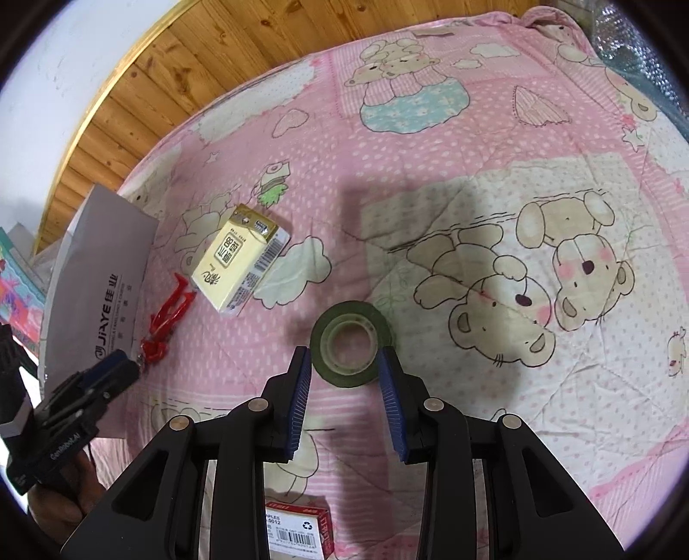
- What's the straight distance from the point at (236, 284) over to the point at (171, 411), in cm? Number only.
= 14.8
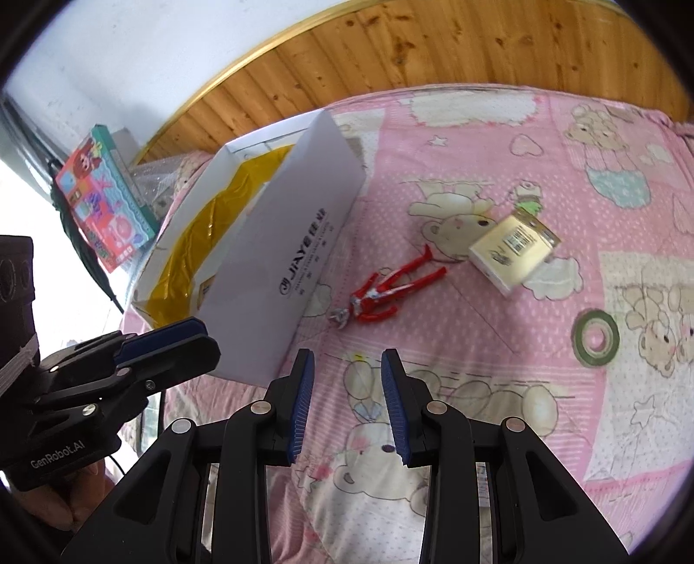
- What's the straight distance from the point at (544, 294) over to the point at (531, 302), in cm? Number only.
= 1.5
